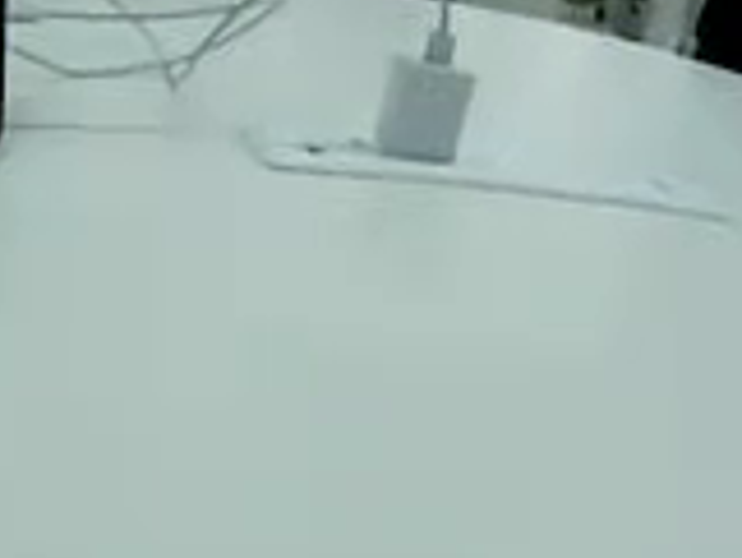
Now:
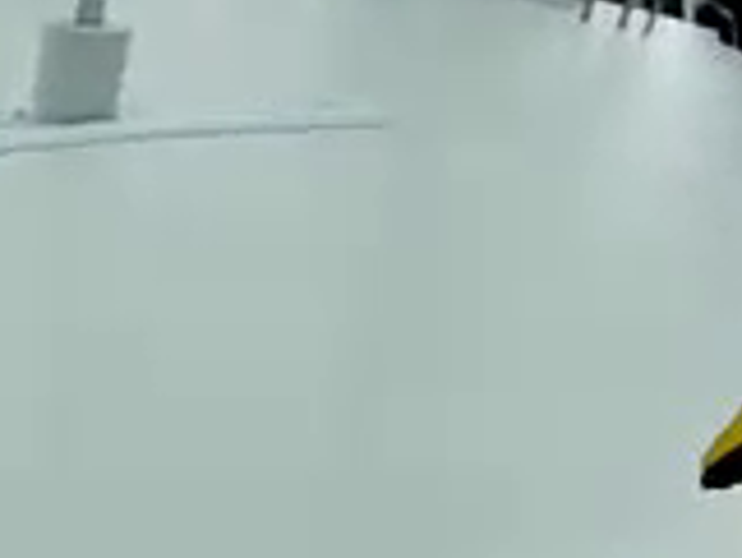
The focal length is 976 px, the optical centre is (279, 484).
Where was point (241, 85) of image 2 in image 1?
[578, 158]
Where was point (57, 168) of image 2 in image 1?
[387, 197]
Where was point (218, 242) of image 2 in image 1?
[538, 294]
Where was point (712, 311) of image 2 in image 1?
out of view
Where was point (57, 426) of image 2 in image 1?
[347, 431]
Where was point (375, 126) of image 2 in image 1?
[706, 219]
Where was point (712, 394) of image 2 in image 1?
out of view
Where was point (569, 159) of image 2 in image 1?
out of view
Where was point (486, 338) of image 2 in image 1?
out of view
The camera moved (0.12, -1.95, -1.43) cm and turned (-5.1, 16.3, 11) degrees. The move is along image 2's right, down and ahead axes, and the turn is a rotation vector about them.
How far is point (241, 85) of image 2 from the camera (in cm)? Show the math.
In image 1: (578, 158)
Lens distortion: too large to triangulate
Estimated depth: about 61.2 cm
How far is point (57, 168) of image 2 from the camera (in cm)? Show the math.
In image 1: (387, 197)
Lens distortion: too large to triangulate
Estimated depth: about 44.8 cm
